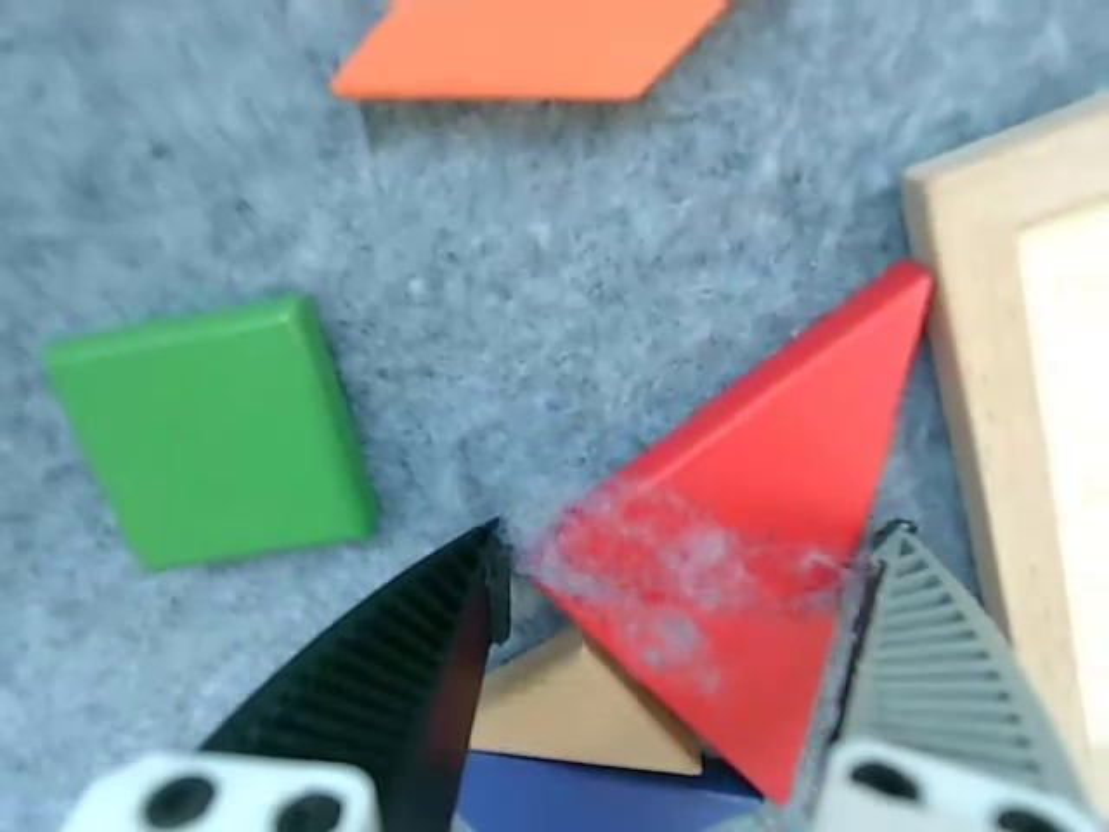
What's the distance between the tan triangle seen at (581, 713) and the green square seen at (208, 432)? A rough figure will do.
about 70mm
Planning a pinch grasp on the green square seen at (208, 432): how wide is it? A rough figure will do.
about 35mm
As seen in the photo, which lies farther from the camera: the tan triangle seen at (581, 713) or the green square seen at (208, 432)?
the tan triangle
